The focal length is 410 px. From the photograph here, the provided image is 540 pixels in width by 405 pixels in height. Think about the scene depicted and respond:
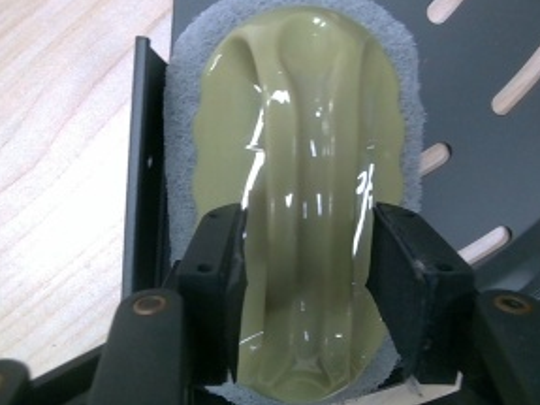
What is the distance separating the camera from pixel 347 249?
0.10 metres

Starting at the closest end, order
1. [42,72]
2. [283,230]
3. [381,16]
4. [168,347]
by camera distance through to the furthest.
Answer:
[168,347], [283,230], [381,16], [42,72]

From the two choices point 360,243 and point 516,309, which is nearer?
point 516,309

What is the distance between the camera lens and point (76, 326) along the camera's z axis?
0.15 meters

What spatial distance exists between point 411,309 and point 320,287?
0.078 feet

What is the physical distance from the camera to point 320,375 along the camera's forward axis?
0.320 feet

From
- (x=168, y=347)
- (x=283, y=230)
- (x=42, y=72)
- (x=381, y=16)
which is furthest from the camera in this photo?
(x=42, y=72)

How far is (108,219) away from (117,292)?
28mm

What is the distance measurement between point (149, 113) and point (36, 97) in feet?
0.20

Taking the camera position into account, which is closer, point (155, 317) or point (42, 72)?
point (155, 317)

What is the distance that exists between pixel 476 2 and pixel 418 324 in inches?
4.88

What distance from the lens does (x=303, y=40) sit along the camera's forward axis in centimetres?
9.2

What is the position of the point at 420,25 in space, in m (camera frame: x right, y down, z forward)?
(0.053, -0.062, 0.144)

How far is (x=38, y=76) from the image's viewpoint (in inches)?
5.60

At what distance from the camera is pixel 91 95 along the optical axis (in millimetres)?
144

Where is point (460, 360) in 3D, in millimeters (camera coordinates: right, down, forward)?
(35, 29, 75)

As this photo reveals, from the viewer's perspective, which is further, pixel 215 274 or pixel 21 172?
pixel 21 172

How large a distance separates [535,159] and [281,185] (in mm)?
114

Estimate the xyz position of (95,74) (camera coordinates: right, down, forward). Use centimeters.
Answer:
(-6.1, -4.5, 14.3)

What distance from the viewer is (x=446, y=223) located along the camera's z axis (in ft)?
0.50

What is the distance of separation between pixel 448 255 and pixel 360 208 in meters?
0.03

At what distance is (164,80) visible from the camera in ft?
0.36

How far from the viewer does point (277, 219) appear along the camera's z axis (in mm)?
92
